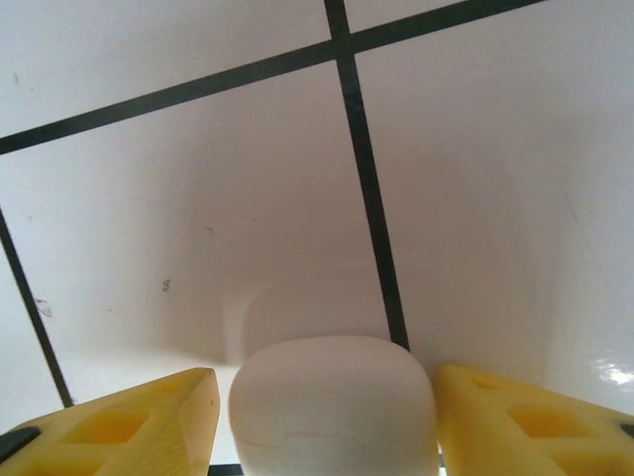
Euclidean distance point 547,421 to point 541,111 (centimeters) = 5.8
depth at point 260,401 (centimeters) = 8.0
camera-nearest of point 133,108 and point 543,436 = point 543,436
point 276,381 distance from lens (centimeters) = 8.0
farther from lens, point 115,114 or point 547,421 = point 115,114
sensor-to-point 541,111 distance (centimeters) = 7.6
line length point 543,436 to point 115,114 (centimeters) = 11.3
